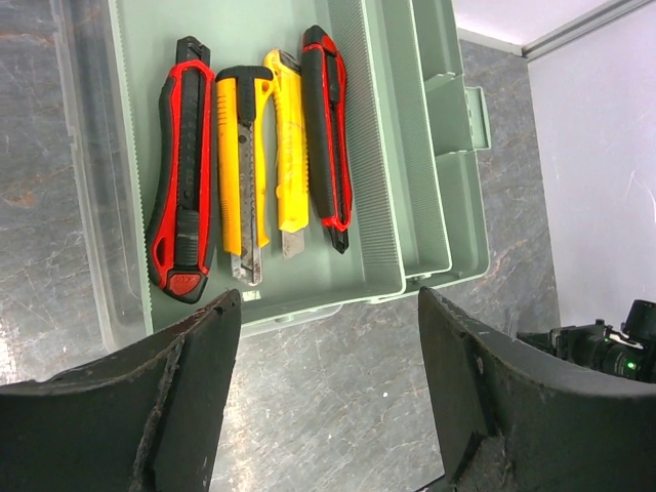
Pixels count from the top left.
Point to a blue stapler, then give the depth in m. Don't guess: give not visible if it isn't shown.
not visible
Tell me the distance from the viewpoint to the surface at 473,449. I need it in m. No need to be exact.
0.09m
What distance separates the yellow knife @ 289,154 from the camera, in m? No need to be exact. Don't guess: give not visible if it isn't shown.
0.27m
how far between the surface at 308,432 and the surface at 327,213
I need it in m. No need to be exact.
0.33m
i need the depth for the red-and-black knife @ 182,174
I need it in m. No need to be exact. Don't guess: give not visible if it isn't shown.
0.24m
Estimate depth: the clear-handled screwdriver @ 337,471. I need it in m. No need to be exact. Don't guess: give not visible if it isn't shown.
not visible
